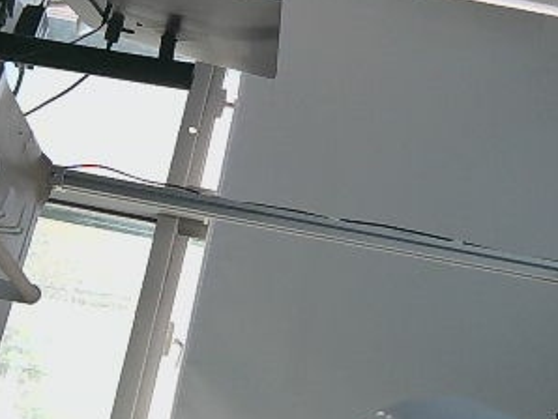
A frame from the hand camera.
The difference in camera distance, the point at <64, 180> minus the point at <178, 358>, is -132 cm.
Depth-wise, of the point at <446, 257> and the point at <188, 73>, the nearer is the point at <188, 73>.
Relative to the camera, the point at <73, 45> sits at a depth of 124 cm.
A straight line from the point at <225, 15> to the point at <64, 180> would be 50 cm long.
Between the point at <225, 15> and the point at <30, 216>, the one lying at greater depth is the point at <30, 216>.
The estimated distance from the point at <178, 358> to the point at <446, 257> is 149 cm.
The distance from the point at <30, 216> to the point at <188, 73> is 36 cm.
